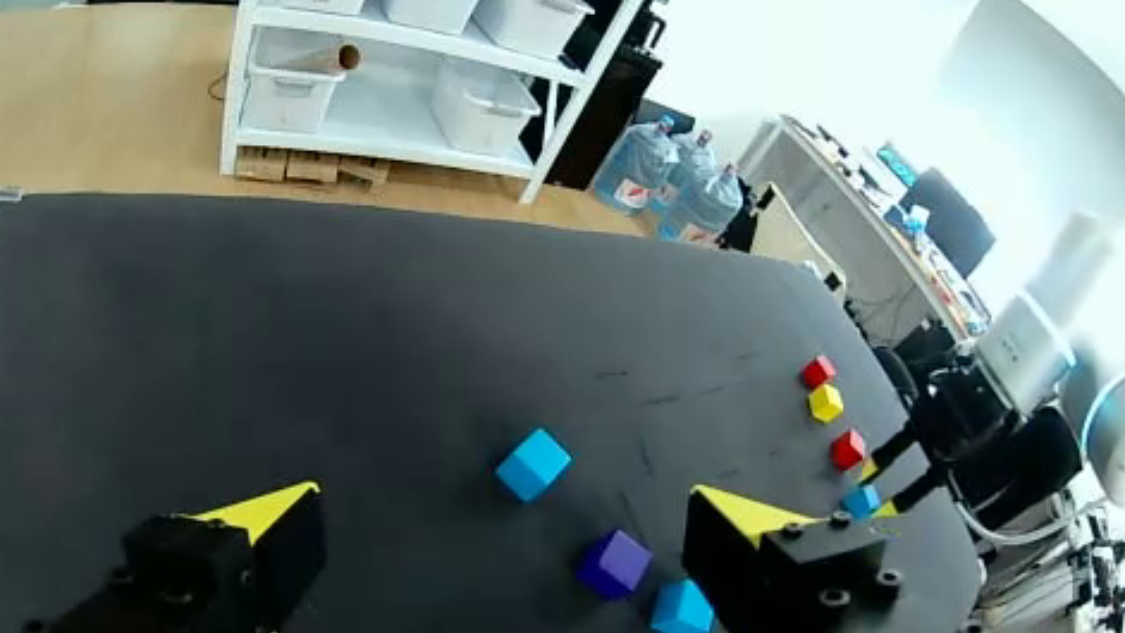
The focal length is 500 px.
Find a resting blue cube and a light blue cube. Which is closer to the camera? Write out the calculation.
Resting blue cube: pixel (541, 459), depth ≈ 29.5 cm
Light blue cube: pixel (684, 615), depth ≈ 25.2 cm
Comparison: 25.2 < 29.5
Closer: light blue cube
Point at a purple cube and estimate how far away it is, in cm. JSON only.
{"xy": [615, 562], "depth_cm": 26.5}
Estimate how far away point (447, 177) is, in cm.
181.8
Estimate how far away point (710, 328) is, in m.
0.527
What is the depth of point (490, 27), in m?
1.397
